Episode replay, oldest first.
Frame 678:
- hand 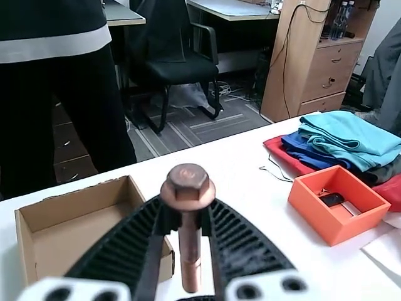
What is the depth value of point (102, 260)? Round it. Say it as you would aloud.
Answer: nine centimetres
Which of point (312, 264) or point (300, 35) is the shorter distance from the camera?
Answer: point (312, 264)
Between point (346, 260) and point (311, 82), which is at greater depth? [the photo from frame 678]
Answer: point (311, 82)
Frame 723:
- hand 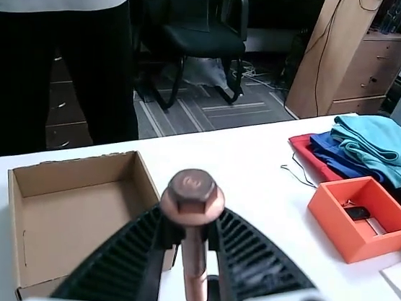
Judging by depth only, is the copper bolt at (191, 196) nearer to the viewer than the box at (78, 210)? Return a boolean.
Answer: true
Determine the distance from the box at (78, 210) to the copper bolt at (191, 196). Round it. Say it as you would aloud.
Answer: thirty-four centimetres
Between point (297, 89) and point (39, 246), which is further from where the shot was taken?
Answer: point (297, 89)
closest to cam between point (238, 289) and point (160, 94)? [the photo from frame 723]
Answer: point (238, 289)
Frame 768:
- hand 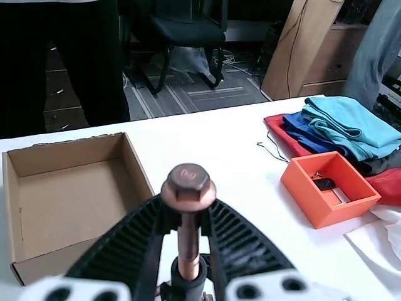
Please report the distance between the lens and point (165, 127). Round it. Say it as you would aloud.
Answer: fifty-one centimetres
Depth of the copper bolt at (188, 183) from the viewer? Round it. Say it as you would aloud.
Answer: ten centimetres
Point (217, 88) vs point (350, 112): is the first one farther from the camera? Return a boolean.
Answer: true
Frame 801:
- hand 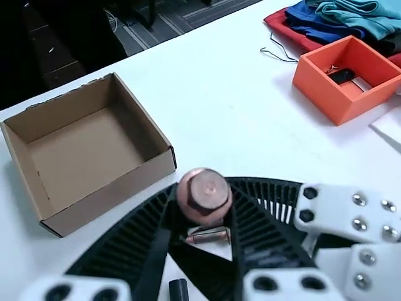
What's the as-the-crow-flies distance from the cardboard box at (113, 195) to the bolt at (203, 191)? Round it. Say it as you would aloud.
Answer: twenty-three centimetres
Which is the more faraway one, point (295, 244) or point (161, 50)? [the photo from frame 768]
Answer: point (161, 50)
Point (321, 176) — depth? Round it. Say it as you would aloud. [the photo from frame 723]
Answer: fifty-four centimetres
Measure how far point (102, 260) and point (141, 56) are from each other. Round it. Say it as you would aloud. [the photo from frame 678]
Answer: one hundred sixty-eight centimetres
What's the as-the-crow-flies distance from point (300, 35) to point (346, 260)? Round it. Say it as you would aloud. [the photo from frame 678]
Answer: one hundred fifty-two centimetres
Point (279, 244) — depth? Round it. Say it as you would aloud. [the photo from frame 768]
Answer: thirty-eight centimetres
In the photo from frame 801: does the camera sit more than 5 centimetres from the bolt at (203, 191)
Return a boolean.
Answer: true
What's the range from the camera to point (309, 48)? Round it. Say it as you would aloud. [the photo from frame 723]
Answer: one hundred eighty-two centimetres
